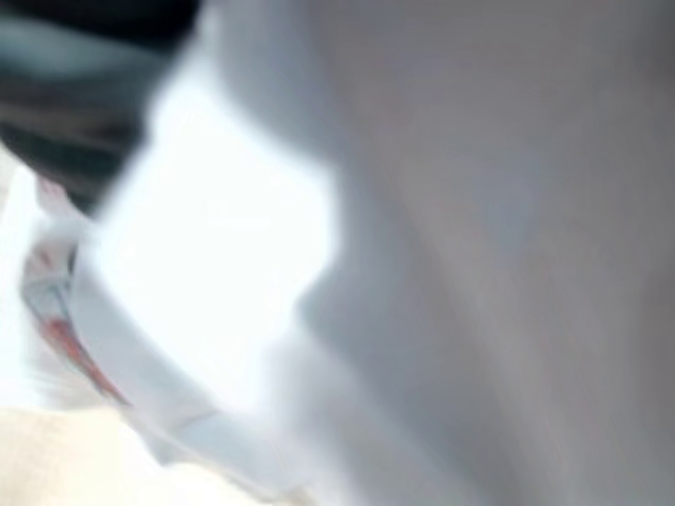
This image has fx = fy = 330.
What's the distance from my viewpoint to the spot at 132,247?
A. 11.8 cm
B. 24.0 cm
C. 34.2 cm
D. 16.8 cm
A
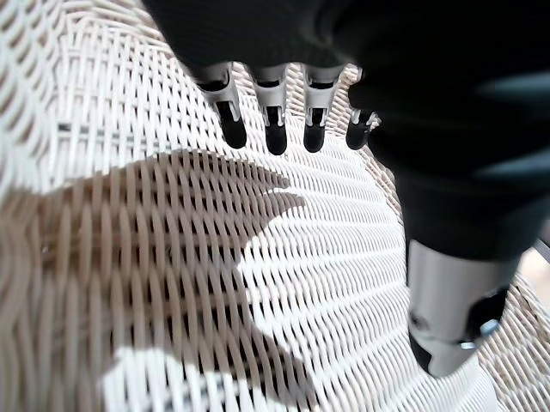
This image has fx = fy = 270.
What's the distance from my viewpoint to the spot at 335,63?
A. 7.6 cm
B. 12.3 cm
A
